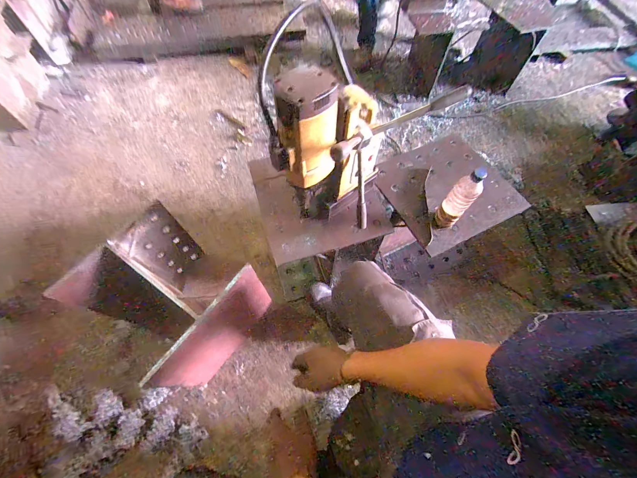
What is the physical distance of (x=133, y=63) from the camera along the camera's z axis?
2.047 meters

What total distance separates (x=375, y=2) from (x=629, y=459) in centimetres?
228.9

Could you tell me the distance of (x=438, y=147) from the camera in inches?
40.91

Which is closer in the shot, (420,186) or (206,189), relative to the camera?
(420,186)

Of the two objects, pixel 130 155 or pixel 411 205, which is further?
pixel 130 155

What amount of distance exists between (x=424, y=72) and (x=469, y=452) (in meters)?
1.964

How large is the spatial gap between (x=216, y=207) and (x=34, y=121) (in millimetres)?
1315

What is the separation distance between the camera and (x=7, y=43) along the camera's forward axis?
1612 mm

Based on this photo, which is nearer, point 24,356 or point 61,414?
point 61,414

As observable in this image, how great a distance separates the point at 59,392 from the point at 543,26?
284.0 cm

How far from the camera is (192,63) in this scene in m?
2.059

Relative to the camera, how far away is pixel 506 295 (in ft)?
2.250

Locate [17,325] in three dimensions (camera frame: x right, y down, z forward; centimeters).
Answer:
(-121.6, 35.0, 116.2)

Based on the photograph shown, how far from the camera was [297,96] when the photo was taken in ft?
1.579

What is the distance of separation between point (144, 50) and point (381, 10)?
1.707 meters

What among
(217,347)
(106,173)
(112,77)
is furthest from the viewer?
(112,77)

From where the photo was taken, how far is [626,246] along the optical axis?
41.7cm

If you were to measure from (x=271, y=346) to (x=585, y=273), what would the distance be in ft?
3.263

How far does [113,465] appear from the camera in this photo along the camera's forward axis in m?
0.918

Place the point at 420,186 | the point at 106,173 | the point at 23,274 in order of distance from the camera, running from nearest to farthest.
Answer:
the point at 420,186 → the point at 23,274 → the point at 106,173

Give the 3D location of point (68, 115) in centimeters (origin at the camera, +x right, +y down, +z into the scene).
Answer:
(-153.4, -75.6, 177.4)

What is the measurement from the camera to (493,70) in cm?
189.3

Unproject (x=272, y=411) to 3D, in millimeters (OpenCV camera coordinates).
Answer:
(-164, 627, 1018)
